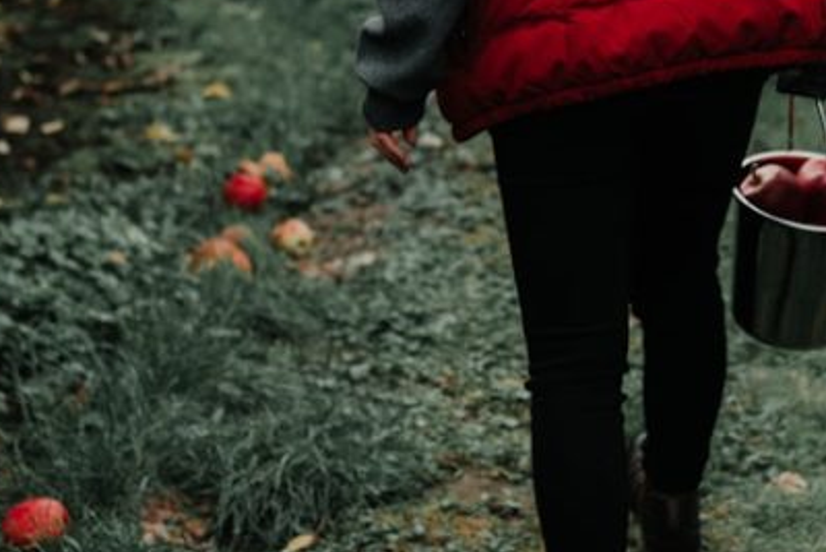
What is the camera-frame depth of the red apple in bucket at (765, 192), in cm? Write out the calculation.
Edge pixels: (739, 190), (799, 190)
Actual size across the line of sight: about 10.2 cm
Size in the image = 799 - 739 = 60 px
Focal length: about 1890 px
Depth = focal length * actual size / size in the image = 1890 * 10.2 / 60 = 321.3 cm
